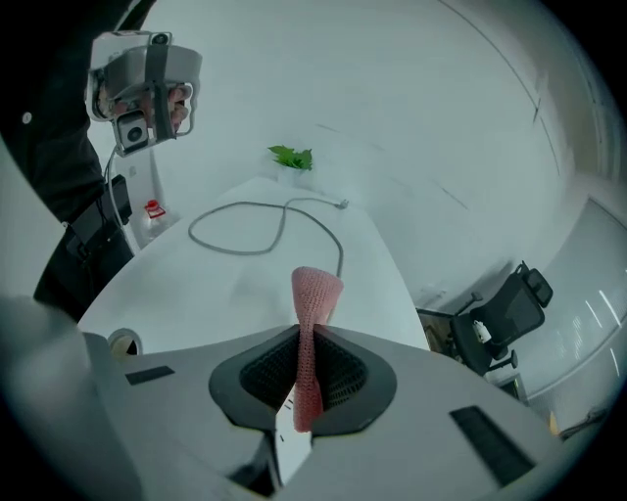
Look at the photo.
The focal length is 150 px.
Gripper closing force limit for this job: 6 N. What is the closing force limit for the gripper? 6 N
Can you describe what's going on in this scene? A gripper holds a piece of pink fabric above a white table with a grey cable and a green plant on it. At the left, someone in dark clothing holds a device with cameras on it. A black office chair stands to the right, near a glossy white panel.
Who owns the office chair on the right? The photo can't show that.
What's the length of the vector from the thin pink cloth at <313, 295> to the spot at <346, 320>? 15.8 centimetres.
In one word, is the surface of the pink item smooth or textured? Textured
